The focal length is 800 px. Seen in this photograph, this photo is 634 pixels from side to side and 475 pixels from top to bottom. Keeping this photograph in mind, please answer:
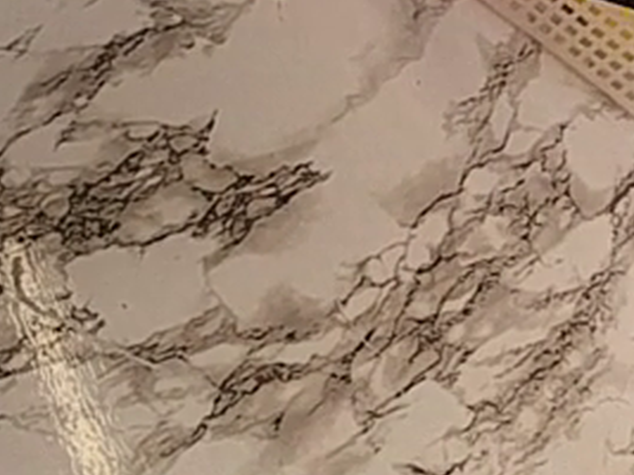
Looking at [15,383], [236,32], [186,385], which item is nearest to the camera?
[15,383]

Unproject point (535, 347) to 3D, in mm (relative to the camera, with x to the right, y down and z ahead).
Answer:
(103, 53, 369)

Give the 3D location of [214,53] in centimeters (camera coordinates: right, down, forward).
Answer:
(-4.7, -8.6, 36.7)

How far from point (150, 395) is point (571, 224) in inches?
9.00

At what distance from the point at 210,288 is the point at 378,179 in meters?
0.10

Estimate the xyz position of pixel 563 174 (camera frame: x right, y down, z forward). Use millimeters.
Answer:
(132, -31, 413)

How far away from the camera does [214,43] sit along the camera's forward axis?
369 mm

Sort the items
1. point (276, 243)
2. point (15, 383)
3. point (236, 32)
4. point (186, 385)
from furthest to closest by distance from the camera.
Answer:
point (236, 32) > point (276, 243) > point (186, 385) > point (15, 383)

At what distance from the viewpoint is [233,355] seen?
1.047 ft

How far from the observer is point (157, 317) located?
0.31 metres

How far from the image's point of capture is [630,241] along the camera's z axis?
16.25 inches

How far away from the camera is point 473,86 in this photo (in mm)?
414

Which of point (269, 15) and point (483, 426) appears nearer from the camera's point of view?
point (483, 426)

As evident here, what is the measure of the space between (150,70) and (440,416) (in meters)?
0.20

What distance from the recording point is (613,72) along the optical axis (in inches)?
16.57

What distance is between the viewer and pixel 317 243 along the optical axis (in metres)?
0.35

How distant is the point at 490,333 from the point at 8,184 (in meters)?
0.22

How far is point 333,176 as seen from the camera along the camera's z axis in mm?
364

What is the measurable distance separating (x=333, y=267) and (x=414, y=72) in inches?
4.68

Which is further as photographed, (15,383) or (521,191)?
(521,191)

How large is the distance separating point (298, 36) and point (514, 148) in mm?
126

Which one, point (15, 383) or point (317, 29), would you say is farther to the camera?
point (317, 29)

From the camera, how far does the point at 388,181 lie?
373 mm
